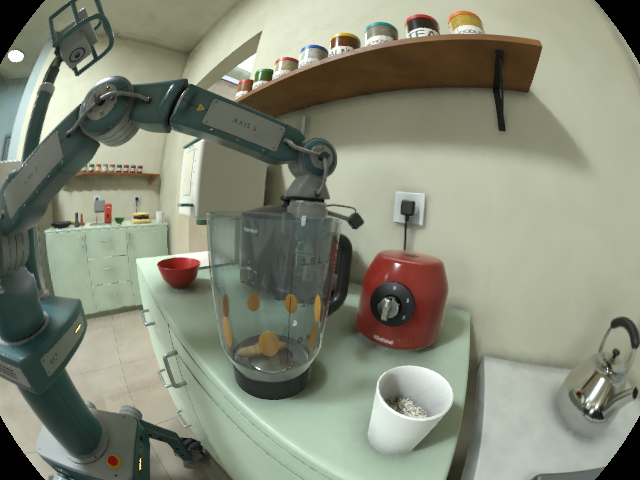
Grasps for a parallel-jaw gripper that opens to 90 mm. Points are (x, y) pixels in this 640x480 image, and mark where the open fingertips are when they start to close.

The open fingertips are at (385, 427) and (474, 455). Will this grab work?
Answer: No

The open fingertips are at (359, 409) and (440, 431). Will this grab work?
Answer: Yes

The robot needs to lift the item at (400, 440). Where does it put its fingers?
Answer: [[361, 404], [442, 433]]

